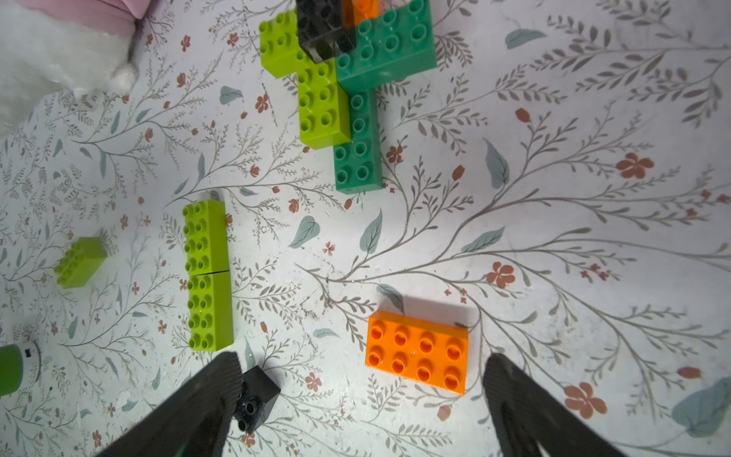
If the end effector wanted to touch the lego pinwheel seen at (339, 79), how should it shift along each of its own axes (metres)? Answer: 0.017 to the left / 0.092 up / 0.132 forward
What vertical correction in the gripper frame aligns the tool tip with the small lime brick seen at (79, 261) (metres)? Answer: 0.091 down
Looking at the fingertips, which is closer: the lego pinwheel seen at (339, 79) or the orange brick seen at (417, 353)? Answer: orange brick
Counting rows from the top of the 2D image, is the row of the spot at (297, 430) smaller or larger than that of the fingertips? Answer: larger
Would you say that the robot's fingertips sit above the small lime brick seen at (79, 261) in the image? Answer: no
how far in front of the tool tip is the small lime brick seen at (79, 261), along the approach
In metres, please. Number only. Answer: 0.195
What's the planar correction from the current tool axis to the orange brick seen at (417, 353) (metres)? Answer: 0.034 to the right / 0.055 down
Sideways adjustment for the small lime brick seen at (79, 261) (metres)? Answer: 0.351 to the left
